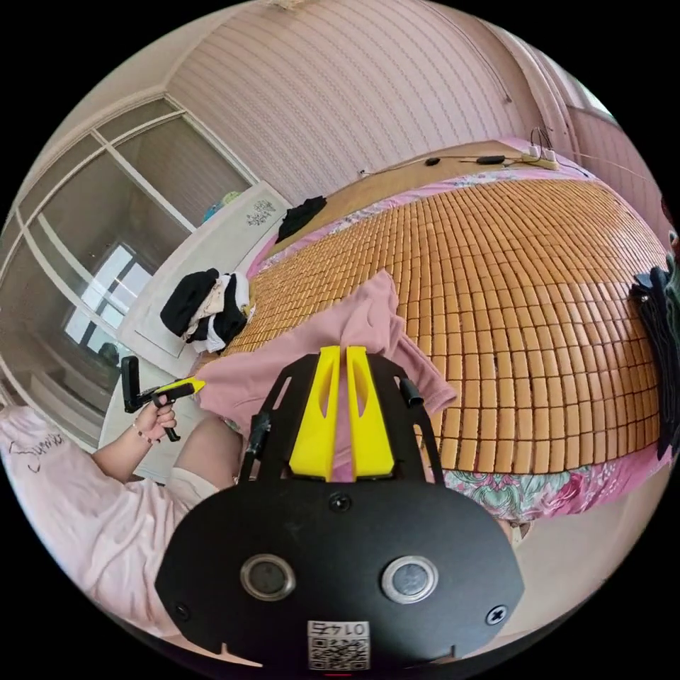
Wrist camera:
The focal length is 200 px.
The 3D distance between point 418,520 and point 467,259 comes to 48 cm.
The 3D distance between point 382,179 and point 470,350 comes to 138 cm.
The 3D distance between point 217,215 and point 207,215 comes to 42 cm.
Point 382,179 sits 105 cm from the camera.
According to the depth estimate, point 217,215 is 121 cm from the camera.
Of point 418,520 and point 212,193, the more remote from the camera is point 212,193.
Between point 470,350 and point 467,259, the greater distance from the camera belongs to point 467,259.
